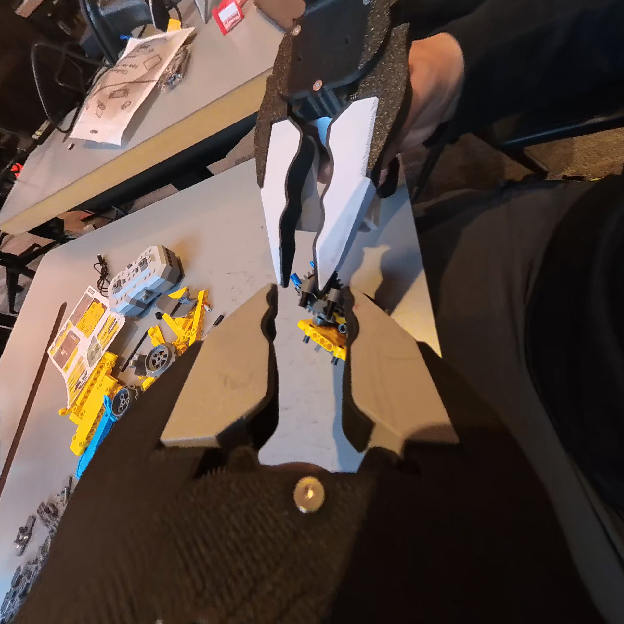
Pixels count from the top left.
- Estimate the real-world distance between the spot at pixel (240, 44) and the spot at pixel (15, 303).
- Straight-line distance, the spot at pixel (240, 44) to the spot at pixel (15, 303): 299.3 cm.
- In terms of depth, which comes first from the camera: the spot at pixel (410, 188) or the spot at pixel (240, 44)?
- For the spot at pixel (410, 188) versus the spot at pixel (240, 44), closer to the camera is the spot at pixel (240, 44).
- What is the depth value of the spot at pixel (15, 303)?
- Looking through the camera, the spot at pixel (15, 303) is about 216.2 cm away.
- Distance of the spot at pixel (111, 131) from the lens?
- The camera is separated from the spot at pixel (111, 131) by 37.8 cm.
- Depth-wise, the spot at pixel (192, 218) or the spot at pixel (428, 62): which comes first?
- Between the spot at pixel (192, 218) and the spot at pixel (428, 62), the one closer to the camera is the spot at pixel (428, 62).
